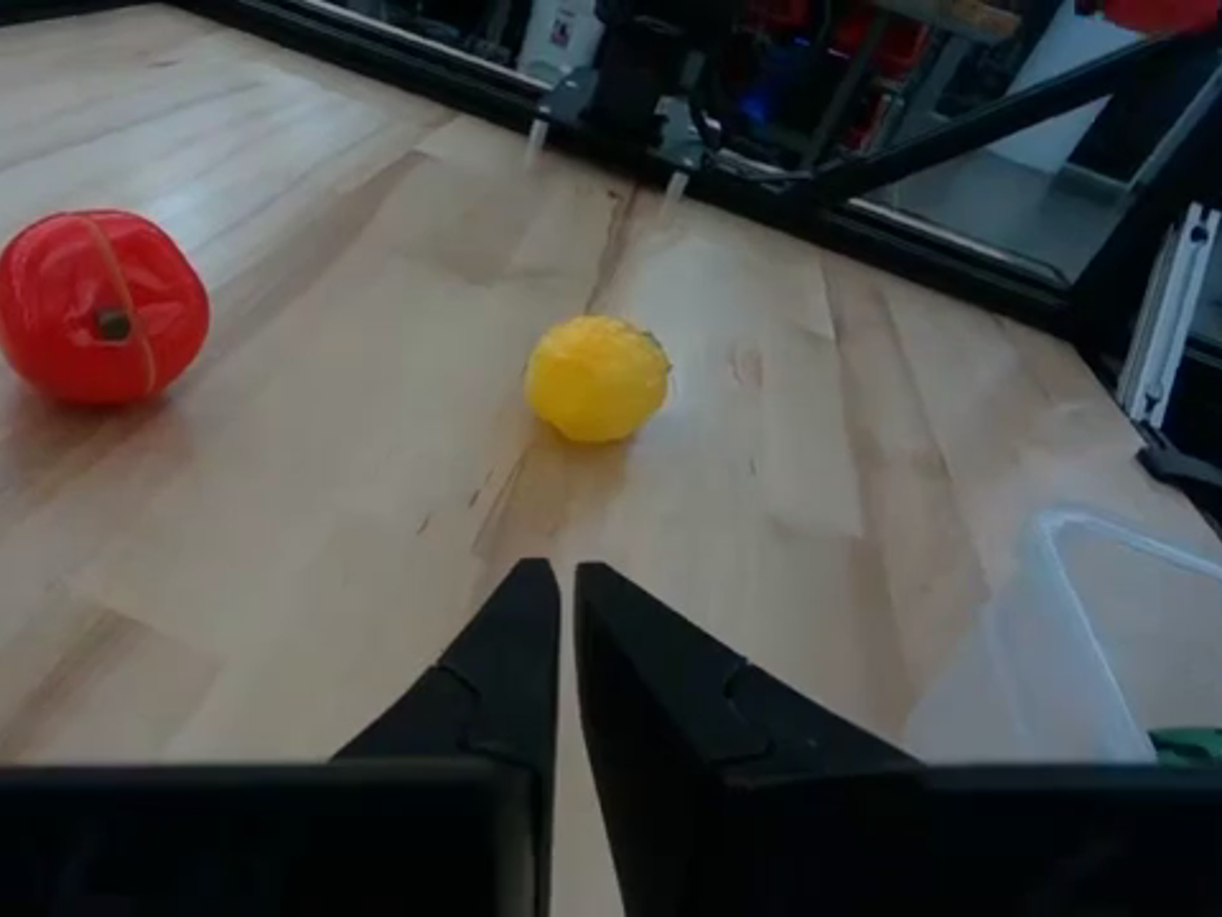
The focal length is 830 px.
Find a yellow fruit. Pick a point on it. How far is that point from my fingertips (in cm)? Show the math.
Where the fingertips would meet: pixel (566, 611), depth ≈ 11.0 cm
Yellow fruit: pixel (599, 368), depth ≈ 28.7 cm
Forward = object depth - fingertip depth = 28.7 - 11.0 = 17.7 cm
Right of the fingertips ≈ 2.8 cm
Down from the fingertips ≈ -5.3 cm
Straight-line distance = √(forward² + right² + down²) = √(17.7² + 2.8² + (-5.3)²) = 18.7 cm
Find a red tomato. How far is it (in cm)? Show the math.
Location: (95, 294)
Opposite edges: (99, 212), (99, 403)
Size in the image = 403 - 212 = 191 px
Real size ≈ 5.4 cm
Distance from the camera = focal length · real size / size in the image = 830 · 5.4 / 191 = 23.5 cm
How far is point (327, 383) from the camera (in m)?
0.299
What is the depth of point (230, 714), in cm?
18.9
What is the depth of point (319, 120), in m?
0.512
